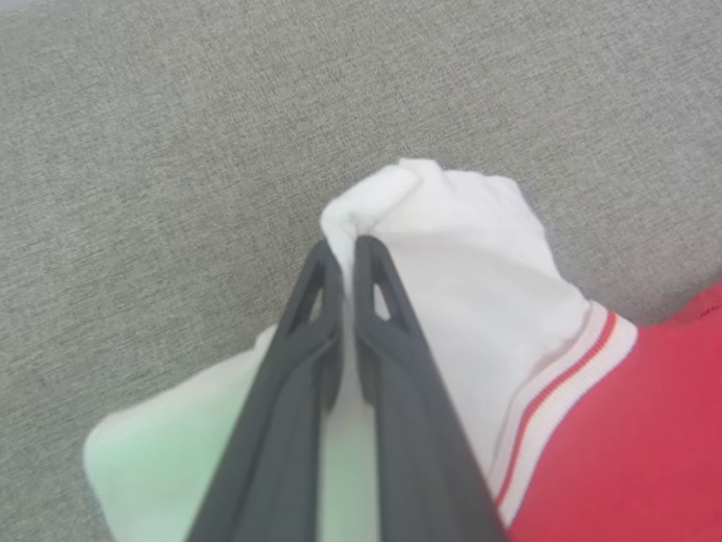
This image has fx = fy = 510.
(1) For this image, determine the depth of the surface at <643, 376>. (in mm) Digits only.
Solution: 189
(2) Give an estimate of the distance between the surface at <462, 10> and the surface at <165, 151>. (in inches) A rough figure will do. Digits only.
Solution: 5
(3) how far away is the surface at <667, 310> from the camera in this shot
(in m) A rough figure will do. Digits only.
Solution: 0.19
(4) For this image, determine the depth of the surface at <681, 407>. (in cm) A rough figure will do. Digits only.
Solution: 19
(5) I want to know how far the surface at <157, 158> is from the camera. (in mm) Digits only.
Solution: 188
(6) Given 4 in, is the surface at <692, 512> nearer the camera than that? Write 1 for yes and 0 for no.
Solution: 0
